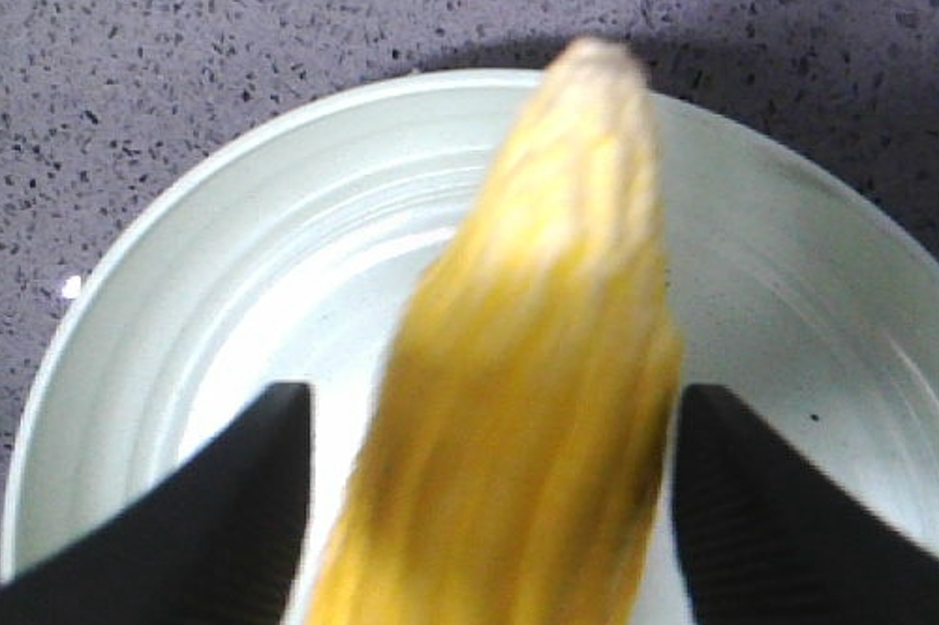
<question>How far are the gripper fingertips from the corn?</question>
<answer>1.5 centimetres</answer>
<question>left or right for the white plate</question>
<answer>left</answer>
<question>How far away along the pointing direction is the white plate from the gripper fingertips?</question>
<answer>7.9 centimetres</answer>
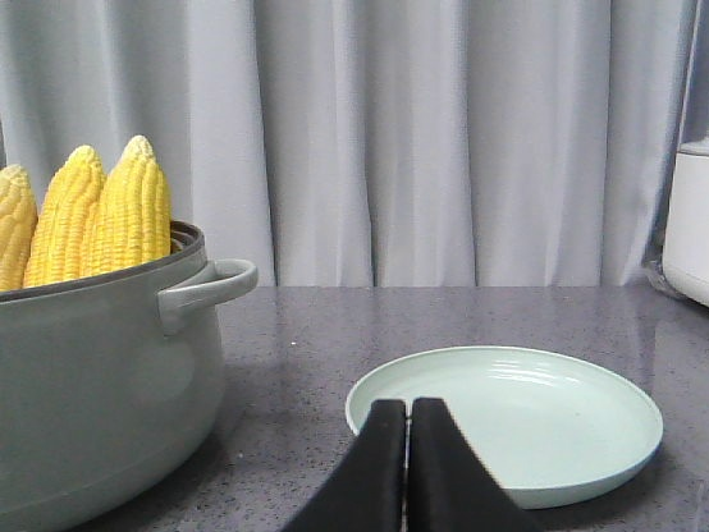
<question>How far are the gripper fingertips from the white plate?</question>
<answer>32.4 centimetres</answer>
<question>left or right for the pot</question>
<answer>left</answer>
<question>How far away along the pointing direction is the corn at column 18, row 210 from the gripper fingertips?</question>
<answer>32.4 centimetres</answer>
